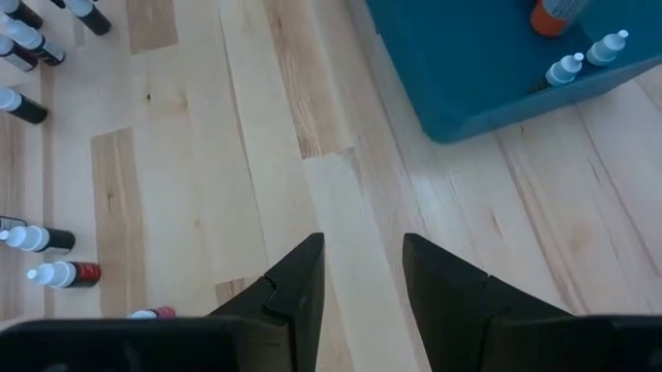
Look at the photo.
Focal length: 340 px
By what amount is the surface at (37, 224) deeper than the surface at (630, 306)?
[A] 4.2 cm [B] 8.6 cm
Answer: [A] 4.2 cm
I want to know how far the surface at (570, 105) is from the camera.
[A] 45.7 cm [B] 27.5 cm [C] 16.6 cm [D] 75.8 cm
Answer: [B] 27.5 cm
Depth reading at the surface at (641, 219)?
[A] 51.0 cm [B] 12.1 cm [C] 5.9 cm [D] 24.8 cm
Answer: [D] 24.8 cm
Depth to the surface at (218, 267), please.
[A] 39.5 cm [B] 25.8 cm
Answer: [B] 25.8 cm
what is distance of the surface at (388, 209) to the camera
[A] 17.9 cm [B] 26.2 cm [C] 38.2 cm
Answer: [B] 26.2 cm
